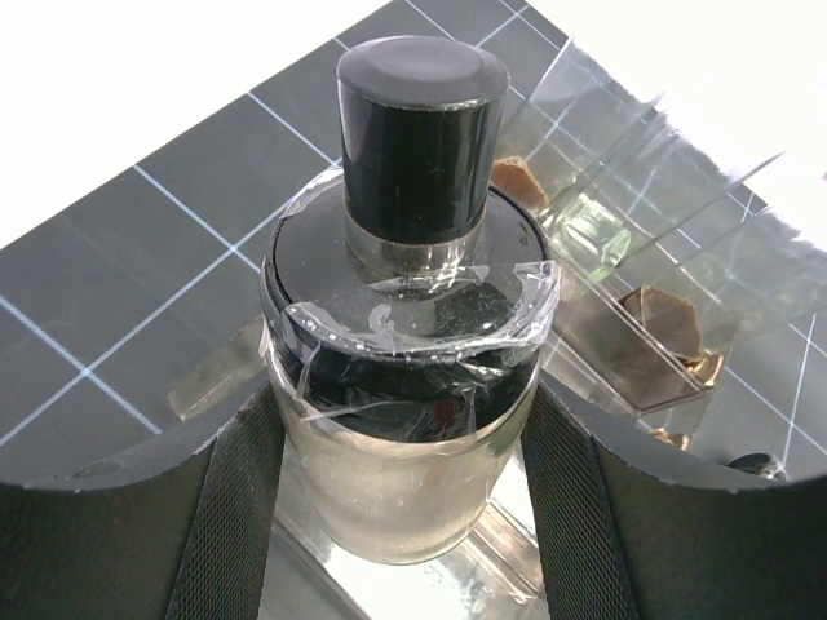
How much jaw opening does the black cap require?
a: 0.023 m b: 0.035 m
a
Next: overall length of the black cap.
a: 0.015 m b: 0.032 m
b
